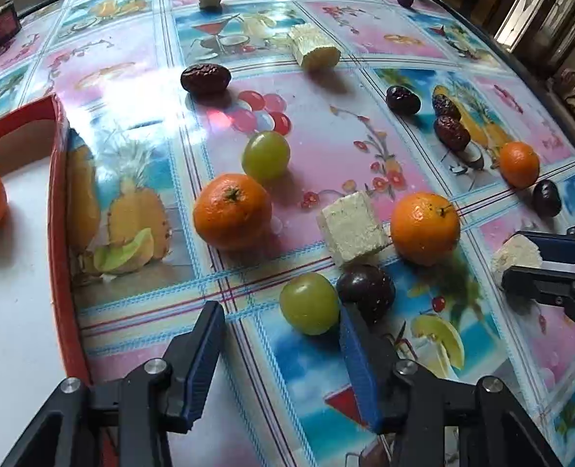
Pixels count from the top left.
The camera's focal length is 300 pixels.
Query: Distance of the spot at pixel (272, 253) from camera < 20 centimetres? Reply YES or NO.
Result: YES
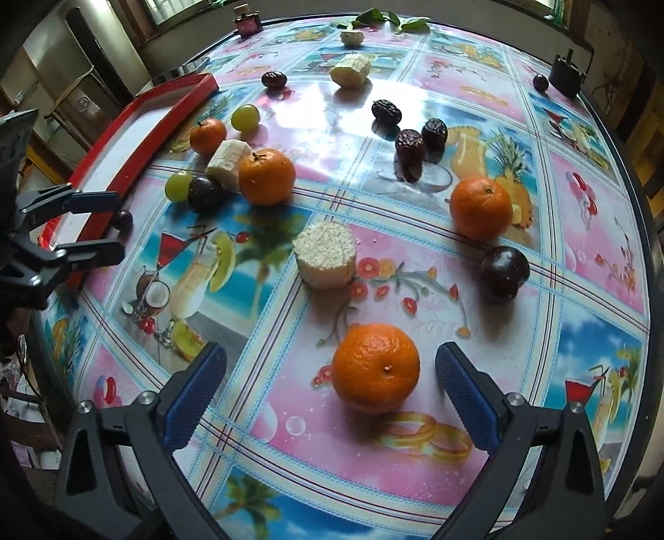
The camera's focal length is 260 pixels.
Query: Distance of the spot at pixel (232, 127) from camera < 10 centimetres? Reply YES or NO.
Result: NO
